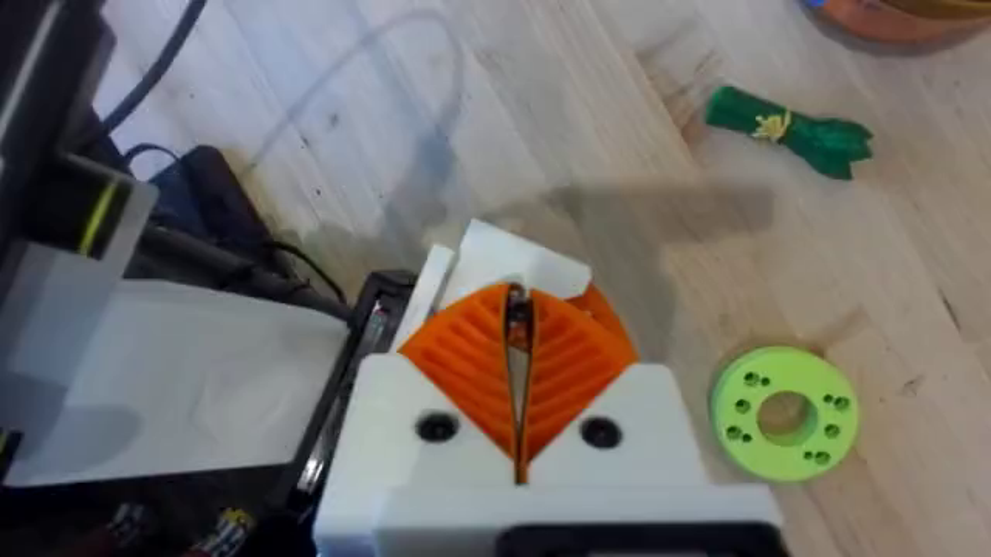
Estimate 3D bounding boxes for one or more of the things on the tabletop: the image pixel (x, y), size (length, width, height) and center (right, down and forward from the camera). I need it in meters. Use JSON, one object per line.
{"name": "green cloth bundle", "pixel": [830, 146], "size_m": [0.097, 0.031, 0.026], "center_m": [0.178, -0.092, 0.349]}
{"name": "lime green plastic ring", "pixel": [829, 430], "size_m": [0.089, 0.086, 0.018], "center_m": [0.191, 0.088, 0.377]}

